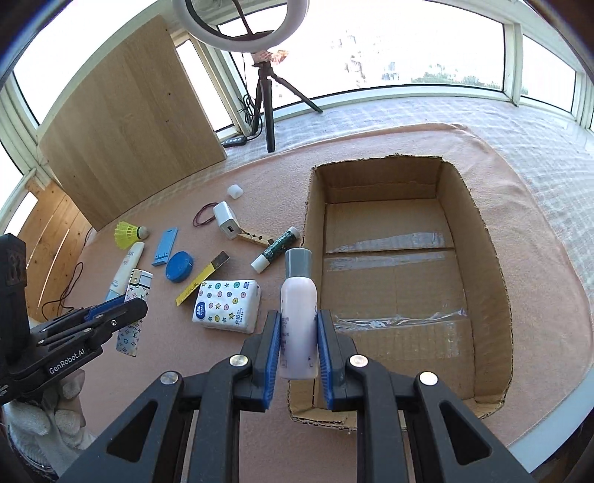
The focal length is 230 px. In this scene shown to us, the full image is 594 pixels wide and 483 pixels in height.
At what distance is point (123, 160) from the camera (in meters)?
0.42

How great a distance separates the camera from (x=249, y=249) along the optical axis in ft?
0.99

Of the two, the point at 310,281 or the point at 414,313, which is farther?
the point at 414,313

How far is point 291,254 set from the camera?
5.14 inches

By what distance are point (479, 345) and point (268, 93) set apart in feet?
1.68

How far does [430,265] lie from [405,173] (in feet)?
0.37

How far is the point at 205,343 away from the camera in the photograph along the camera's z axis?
24.7 centimetres

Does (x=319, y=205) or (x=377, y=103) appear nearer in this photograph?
(x=319, y=205)

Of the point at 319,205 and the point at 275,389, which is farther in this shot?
the point at 319,205

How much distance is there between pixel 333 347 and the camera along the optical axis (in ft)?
0.28

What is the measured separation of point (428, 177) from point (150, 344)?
1.444 ft

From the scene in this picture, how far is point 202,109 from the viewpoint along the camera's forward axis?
15.00 inches

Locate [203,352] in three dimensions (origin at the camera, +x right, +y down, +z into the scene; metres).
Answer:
(-0.112, 0.113, 0.241)

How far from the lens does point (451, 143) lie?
1.018 ft

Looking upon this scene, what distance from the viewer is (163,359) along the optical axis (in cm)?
24.9

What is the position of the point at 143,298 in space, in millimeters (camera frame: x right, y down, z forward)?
(-138, 36, 169)

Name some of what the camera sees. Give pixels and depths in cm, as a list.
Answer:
- pink bottle [297,316]: 11.2 cm
- cardboard box [486,268]: 15.2 cm

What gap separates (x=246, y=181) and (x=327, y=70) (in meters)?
0.39
